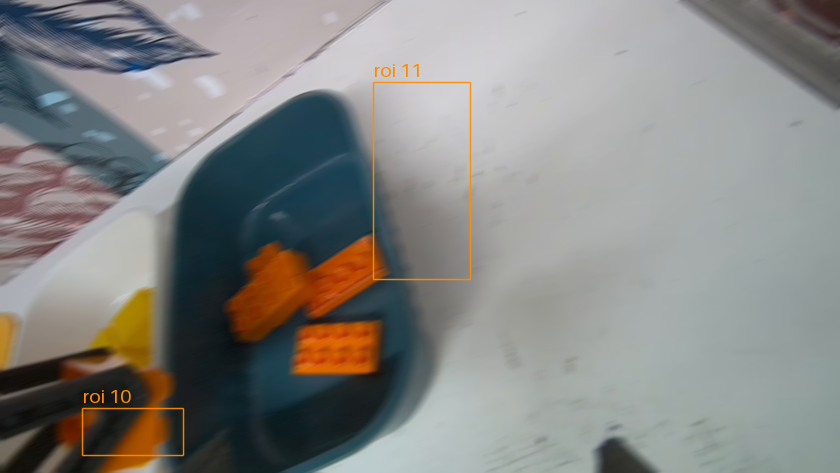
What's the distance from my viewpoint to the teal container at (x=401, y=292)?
~19.1 cm
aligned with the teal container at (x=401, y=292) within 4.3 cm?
yes
